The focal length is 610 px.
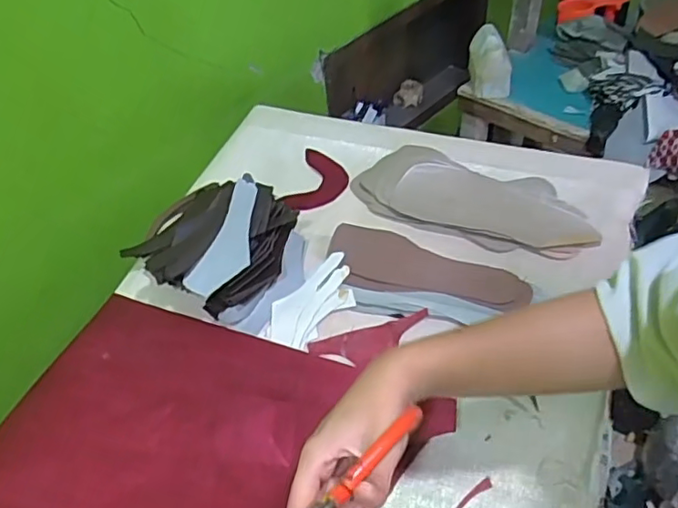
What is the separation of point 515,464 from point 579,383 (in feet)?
0.60

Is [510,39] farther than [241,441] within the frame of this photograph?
Yes

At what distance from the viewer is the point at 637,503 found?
1250 mm

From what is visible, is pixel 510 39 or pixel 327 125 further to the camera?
pixel 510 39

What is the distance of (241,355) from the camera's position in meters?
0.66

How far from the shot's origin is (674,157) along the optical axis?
973mm

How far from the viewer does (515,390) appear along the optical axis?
44.6 cm

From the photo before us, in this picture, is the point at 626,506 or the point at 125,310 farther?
the point at 626,506

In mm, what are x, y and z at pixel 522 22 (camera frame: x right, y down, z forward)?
(363, -459, 1200)

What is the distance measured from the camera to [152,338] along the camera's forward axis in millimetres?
712

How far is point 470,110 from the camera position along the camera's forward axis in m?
1.21

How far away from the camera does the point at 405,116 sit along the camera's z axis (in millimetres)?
1777

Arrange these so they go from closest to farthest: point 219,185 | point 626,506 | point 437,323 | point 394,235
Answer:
point 437,323, point 394,235, point 219,185, point 626,506

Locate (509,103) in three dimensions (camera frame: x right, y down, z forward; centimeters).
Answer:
(32.4, -28.6, 115.0)

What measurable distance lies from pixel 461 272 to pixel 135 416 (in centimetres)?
40.7

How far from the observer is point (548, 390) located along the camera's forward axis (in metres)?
0.45

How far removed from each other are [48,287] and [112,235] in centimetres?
14.8

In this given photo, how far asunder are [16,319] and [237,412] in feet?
2.23

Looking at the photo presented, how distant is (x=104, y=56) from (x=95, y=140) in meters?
0.15

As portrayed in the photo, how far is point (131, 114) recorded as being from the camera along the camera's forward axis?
41.16 inches

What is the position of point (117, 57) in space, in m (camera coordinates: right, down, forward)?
(-0.354, -0.314, 0.966)

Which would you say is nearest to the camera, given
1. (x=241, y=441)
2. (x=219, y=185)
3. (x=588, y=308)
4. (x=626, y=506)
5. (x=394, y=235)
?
(x=588, y=308)

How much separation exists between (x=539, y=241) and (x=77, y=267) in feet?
2.74
